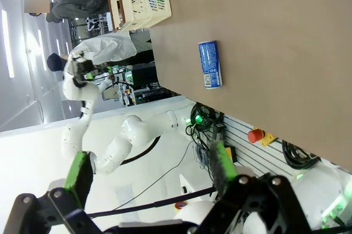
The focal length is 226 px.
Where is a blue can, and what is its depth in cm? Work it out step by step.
Pixel: (209, 64)
Edges: (207, 41), (213, 88)
Apparent size = √((213 - 207)² + (88 - 41)²) = 47 px
Real size ≈ 13.3 cm
Distance = focal length · real size / apparent size = 226 · 13.3 / 47 = 64.0 cm
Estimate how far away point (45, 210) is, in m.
0.090
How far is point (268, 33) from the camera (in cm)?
41.4
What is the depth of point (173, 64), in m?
1.016
